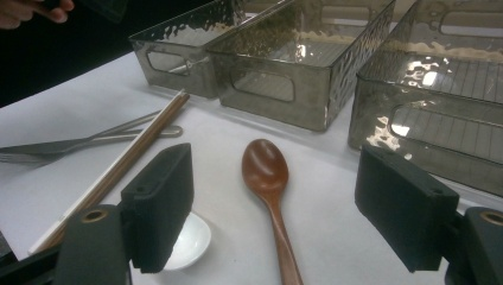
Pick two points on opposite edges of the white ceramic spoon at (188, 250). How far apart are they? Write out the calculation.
Actual size: about 3.7 cm
Edges: (180, 268), (203, 220)
Size in the image = sqrt((203 - 180)^2 + (268 - 220)^2) = 53 px
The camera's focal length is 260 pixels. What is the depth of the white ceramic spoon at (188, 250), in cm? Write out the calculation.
Depth = focal length * actual size / size in the image = 260 * 3.7 / 53 = 18.2 cm
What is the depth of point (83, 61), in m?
0.58
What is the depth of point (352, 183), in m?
0.23
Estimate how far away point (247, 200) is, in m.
0.23
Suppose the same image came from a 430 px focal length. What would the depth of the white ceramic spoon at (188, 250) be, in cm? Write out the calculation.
Depth = focal length * actual size / size in the image = 430 * 3.7 / 53 = 30.0 cm
